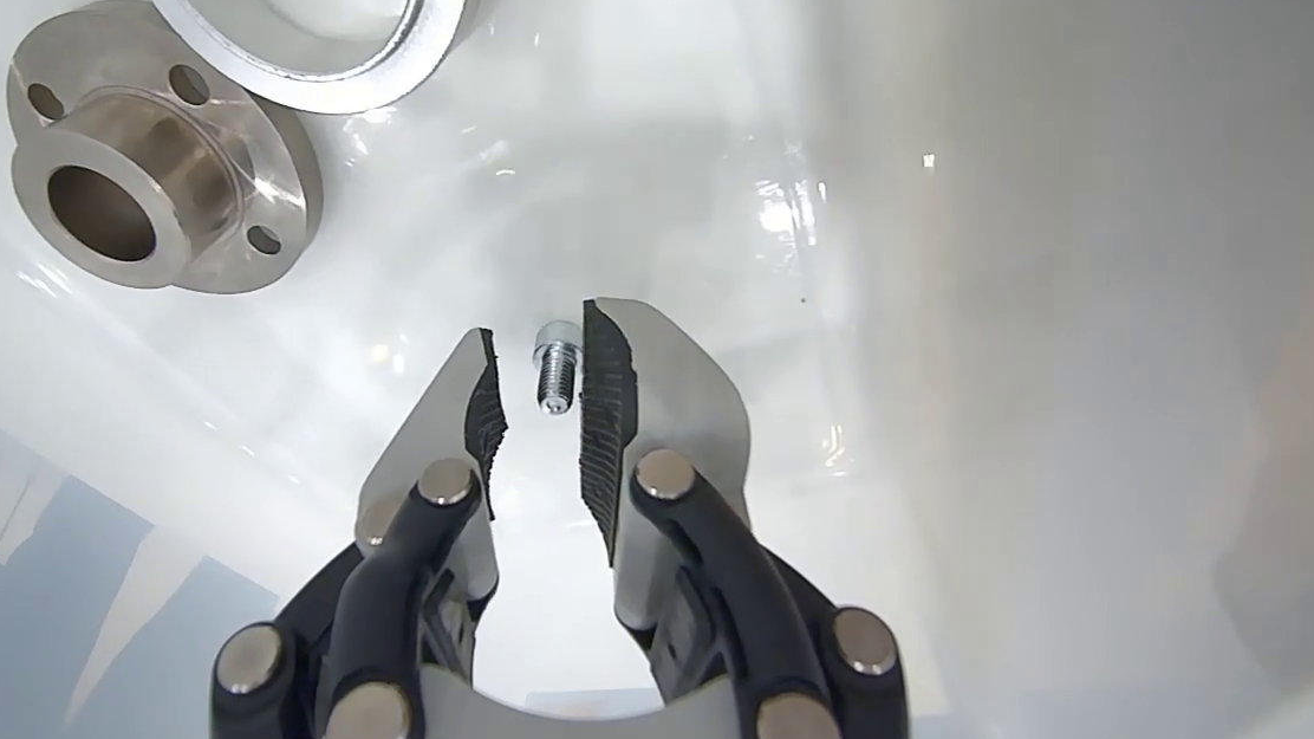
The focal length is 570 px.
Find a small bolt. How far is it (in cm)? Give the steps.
Pixel: (554, 374)
Endpoints: (548, 413), (562, 320)
Apparent size = √((562 − 548)² + (413 − 320)²) = 94 px
True size ≈ 2.3 cm
Depth = focal length × true size / apparent size = 570 × 2.3 / 94 = 13.9 cm
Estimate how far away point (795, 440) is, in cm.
16.2
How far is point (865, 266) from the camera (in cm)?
11.6
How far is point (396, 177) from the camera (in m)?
0.114
